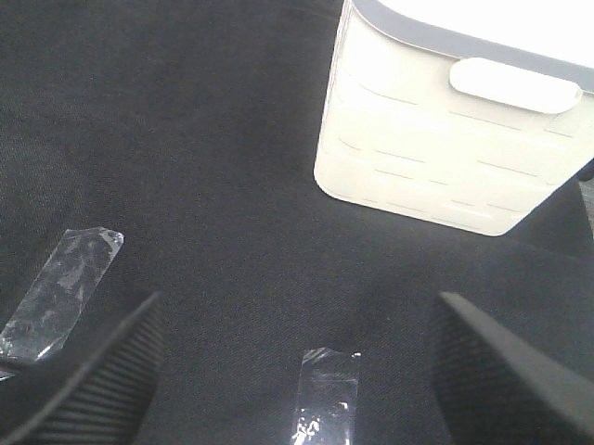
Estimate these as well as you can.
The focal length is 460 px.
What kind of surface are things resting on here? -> A dark, matte, cloth-like surface
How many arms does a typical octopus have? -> Eight arms
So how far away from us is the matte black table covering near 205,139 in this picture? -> Depth: 47.8 cm.
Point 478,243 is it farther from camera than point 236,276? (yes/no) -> yes
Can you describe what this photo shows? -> A white container with a rounded handle or lip stands near the top right on a dark, cloth-like surface. Strips of clear, shiny tape or plastic lie on the surface at the left and near the bottom. Two blurry dark shapes, probably the gripper's fingers, reach in from the lower corners.
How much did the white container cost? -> The photo doesn't show its price, so I can't tell.
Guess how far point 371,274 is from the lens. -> Close to 41.7 cm.
